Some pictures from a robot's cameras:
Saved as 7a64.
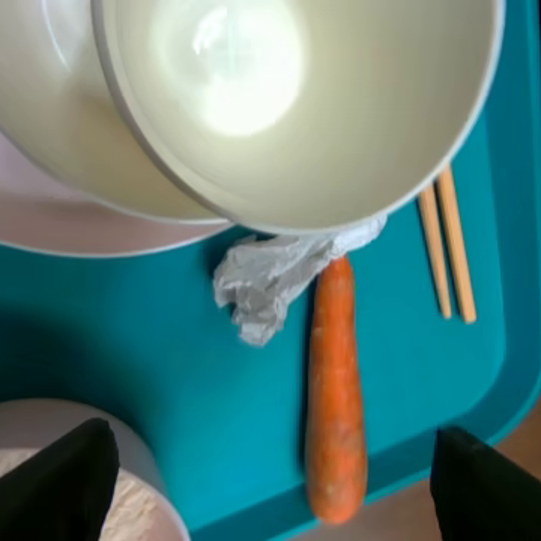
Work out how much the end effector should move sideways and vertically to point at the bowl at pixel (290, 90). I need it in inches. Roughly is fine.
0 in right and 2 in up.
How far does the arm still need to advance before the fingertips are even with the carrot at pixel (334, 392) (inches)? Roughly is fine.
About 4 in, forward only.
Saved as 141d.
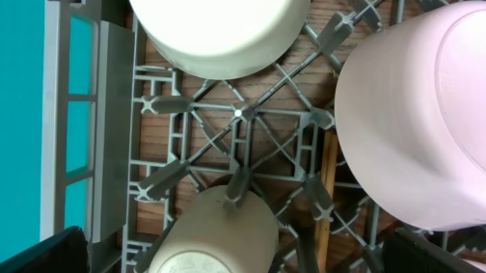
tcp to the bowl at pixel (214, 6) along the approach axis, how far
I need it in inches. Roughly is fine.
Around 4 in forward.
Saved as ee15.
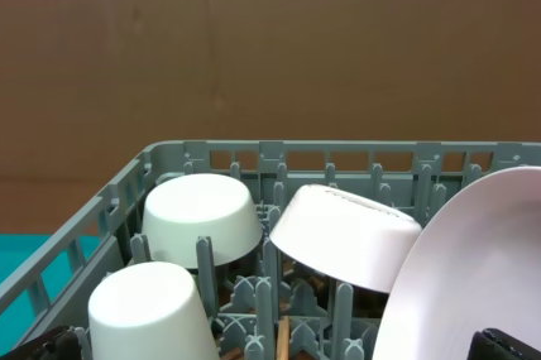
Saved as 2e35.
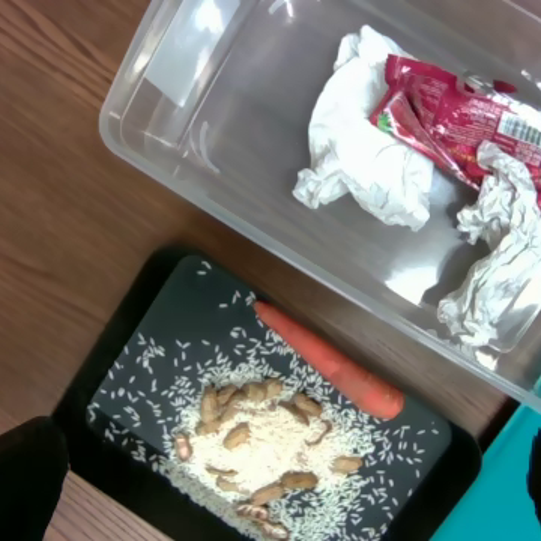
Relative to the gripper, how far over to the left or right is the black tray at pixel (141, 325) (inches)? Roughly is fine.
I'd say 5 in left.
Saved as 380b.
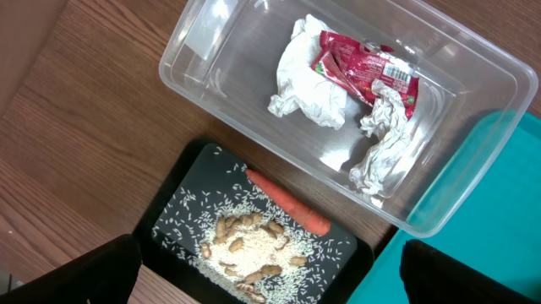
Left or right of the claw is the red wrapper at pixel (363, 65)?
Going by the photo, right.
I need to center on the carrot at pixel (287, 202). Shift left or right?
Should be right.
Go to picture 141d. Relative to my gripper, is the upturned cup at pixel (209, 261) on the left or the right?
Easy: left.
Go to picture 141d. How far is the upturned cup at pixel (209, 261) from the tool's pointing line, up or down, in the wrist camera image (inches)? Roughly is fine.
Go 2 in down.
